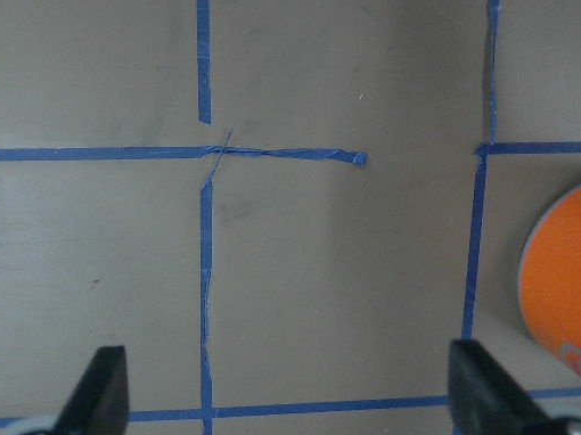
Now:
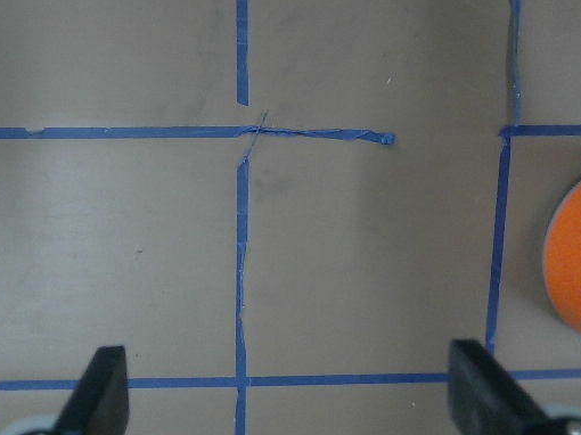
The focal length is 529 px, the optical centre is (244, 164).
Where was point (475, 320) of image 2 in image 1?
[449, 343]
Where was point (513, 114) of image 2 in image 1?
[489, 131]
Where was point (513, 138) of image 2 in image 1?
[488, 156]
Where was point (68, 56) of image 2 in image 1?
[12, 71]
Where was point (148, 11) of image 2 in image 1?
[100, 22]
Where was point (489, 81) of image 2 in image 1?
[465, 97]
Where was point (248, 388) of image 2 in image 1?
[215, 420]
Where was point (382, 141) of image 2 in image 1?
[353, 161]
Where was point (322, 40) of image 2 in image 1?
[290, 53]
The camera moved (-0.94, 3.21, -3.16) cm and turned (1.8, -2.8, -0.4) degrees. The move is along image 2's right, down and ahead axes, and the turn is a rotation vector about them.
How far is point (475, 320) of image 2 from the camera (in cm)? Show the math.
Match in image 1: (449, 343)
Lens distortion: small
Corrected for the turn = (449, 343) rotated by (-1.8, 2.8, 0.4) degrees = (481, 367)
Parallax in y = 367 - 320 = 47 px
Pixels from centre = 367 - 164 = 203 px
Depth = (focal length * move down - pixels from centre * move ahead) / parallax = (529 * 3.21 - 203 * (-3.16)) / 47 = (1698.09 - (-641.48)) / 47 = 2339.57 / 47 = 49.8 cm
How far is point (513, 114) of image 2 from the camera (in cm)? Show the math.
Match in image 1: (489, 131)
Lens distortion: small
Corrected for the turn = (489, 131) rotated by (-1.8, 2.8, 0.4) degrees = (521, 149)
Parallax in y = 149 - 114 = 35 px
Pixels from centre = 149 - 164 = -15 px
Depth = (focal length * move down - pixels from centre * move ahead) / parallax = (529 * 3.21 - (-15) * (-3.16)) / 35 = (1698.09 - 47.4) / 35 = 1650.69 / 35 = 47.2 cm
